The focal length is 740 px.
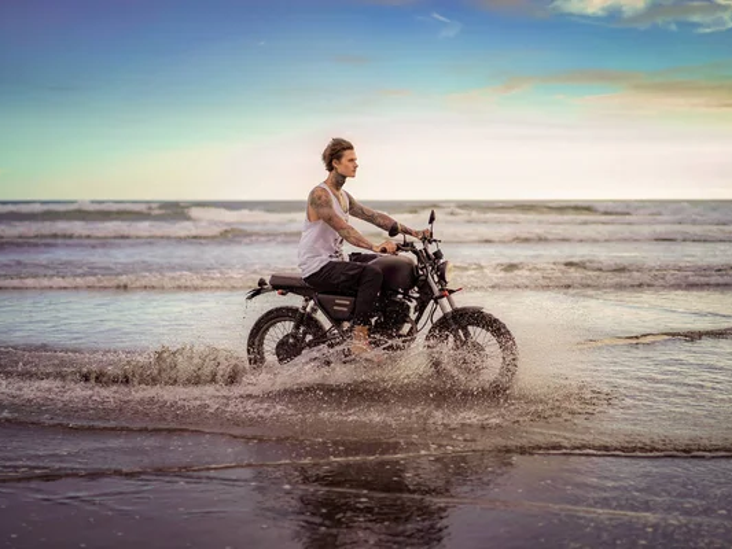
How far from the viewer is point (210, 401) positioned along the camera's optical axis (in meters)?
5.99

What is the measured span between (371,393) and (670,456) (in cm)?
253

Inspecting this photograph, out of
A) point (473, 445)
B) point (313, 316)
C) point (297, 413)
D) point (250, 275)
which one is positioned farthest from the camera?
point (250, 275)

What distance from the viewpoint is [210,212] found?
44.9 meters

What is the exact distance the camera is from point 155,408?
5831mm

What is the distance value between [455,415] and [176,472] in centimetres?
213

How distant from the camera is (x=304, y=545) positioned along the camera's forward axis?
3.34m

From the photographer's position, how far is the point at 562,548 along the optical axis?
329 centimetres

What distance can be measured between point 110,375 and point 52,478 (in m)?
2.50

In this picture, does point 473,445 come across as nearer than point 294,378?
Yes

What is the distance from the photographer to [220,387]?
21.1 ft

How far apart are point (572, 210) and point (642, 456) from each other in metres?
46.1

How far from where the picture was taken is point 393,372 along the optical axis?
650 centimetres

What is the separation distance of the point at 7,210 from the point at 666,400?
1772 inches

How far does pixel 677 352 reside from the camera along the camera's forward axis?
778cm

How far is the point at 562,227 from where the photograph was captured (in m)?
33.5

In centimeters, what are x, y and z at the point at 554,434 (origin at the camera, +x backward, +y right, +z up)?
(-501, 128, -109)

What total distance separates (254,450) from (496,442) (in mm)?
1574

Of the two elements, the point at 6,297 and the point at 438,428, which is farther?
the point at 6,297

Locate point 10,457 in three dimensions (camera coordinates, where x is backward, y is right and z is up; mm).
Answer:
(-4657, -2217, -1143)

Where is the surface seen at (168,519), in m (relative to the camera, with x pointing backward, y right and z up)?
(-3.65, -0.97, -1.20)

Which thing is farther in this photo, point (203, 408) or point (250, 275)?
point (250, 275)

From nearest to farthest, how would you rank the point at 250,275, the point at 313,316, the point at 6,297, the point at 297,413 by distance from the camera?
the point at 297,413 → the point at 313,316 → the point at 6,297 → the point at 250,275
